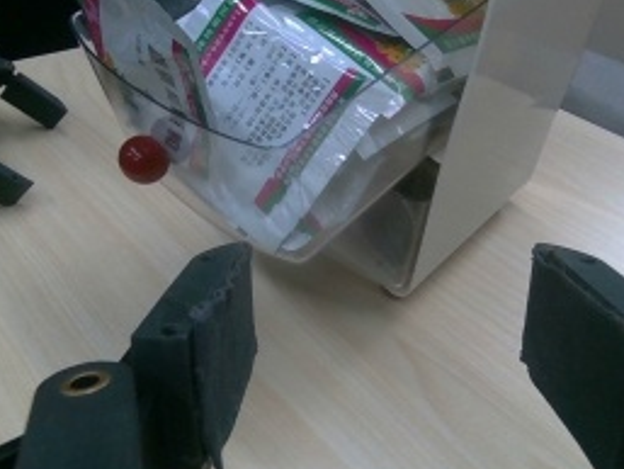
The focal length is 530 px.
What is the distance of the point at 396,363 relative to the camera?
0.877 ft

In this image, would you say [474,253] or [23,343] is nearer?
[23,343]

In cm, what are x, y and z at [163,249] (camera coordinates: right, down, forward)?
(-8.8, 0.9, 31.9)

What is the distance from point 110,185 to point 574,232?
12.56 inches

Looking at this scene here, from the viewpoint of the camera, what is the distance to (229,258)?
9.3 cm

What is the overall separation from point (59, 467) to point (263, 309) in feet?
0.773

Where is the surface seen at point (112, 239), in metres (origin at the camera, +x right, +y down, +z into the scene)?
(-0.119, 0.003, 0.323)

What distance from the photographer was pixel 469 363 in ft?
0.883

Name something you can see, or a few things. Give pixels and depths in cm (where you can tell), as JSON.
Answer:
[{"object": "small red ball knob", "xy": [142, 161], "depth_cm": 18.7}, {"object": "clear tilted-out plastic drawer", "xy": [508, 98]}]

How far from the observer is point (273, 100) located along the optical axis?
0.190 metres

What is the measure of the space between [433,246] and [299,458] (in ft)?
0.397

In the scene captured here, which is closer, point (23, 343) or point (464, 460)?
point (464, 460)

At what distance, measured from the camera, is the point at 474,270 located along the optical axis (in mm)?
321

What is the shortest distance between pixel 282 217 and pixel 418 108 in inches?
2.58

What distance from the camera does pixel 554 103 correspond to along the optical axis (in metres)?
0.316

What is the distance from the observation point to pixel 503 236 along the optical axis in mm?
348

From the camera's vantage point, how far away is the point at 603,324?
7.3 centimetres

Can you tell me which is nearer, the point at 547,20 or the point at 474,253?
the point at 547,20
